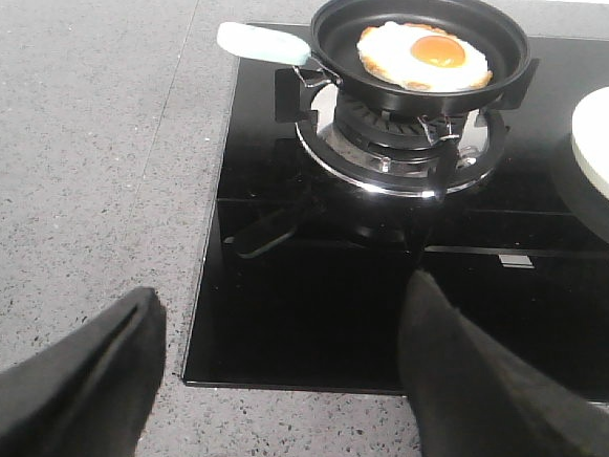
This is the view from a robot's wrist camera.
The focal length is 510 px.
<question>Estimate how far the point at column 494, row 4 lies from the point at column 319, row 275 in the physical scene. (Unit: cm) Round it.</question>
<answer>Close to 47cm.</answer>
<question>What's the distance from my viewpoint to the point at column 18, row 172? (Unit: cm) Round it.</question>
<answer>40cm, roughly.</answer>
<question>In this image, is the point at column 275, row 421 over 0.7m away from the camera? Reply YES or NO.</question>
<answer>NO</answer>
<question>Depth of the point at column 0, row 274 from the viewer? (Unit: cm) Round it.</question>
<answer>Maybe 34cm.</answer>
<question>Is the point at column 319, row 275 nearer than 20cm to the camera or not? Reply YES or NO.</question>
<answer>NO</answer>
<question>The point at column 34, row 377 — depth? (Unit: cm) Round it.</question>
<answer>7cm or so.</answer>
